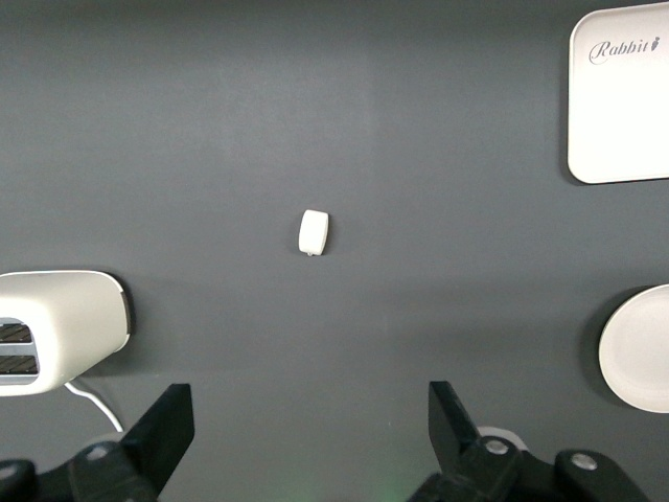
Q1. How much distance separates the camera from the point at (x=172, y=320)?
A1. It's 0.650 meters away.

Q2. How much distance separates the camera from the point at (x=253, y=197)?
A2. It's 0.606 meters away.

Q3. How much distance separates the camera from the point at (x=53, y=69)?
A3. It's 0.592 meters away.

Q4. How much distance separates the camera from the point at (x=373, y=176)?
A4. It's 0.588 meters away.

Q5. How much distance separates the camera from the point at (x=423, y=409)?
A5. It's 0.646 meters away.

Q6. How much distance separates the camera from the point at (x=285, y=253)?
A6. It's 0.618 meters away.

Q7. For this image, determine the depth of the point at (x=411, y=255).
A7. The point at (x=411, y=255) sits about 0.605 meters away.

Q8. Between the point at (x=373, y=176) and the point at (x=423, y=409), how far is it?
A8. About 0.376 meters.

